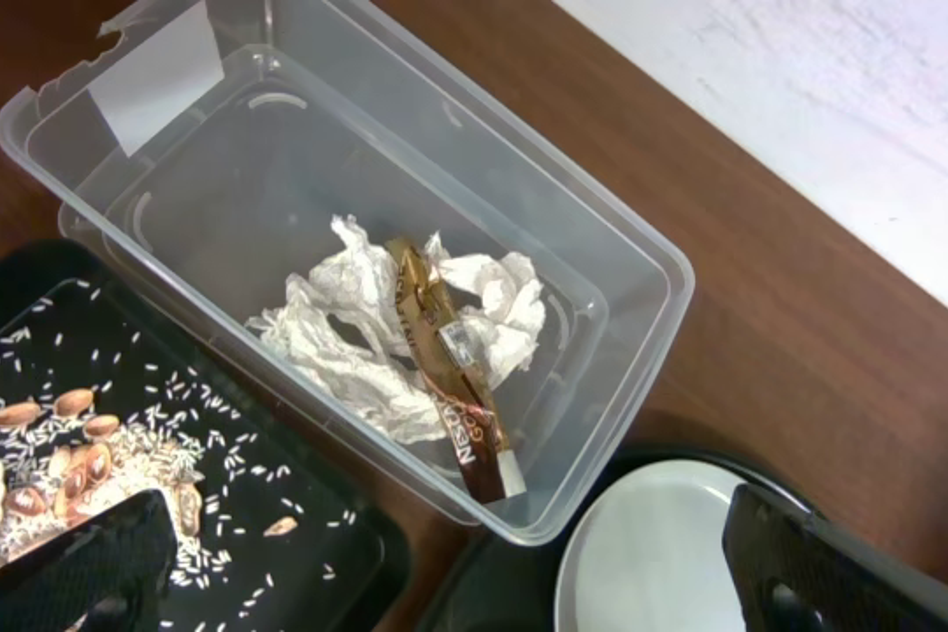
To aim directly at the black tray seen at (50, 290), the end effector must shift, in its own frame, down.
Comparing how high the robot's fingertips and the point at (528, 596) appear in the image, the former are higher.
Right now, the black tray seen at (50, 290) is 13.1 inches from the gripper tips.
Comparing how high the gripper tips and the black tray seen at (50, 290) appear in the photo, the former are lower.
